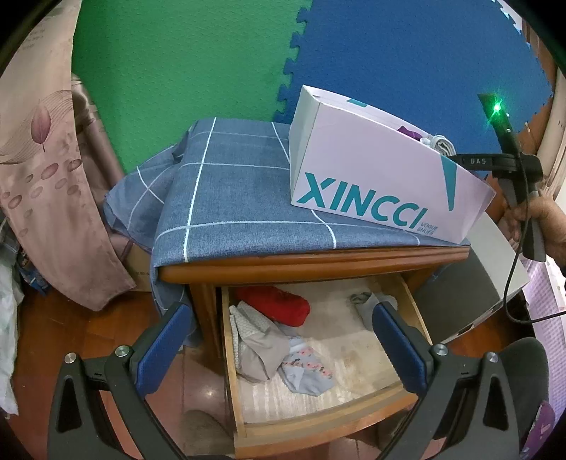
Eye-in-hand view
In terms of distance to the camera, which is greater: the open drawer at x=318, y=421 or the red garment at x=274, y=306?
red garment
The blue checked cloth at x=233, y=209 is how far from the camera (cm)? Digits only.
20.6
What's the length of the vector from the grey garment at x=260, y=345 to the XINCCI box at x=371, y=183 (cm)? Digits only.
24.7
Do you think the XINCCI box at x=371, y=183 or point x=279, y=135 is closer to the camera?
XINCCI box at x=371, y=183
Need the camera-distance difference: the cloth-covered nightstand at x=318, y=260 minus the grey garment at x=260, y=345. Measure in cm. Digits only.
-7.6
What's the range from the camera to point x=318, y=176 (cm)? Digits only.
20.8
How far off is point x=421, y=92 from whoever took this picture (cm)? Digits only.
42.2
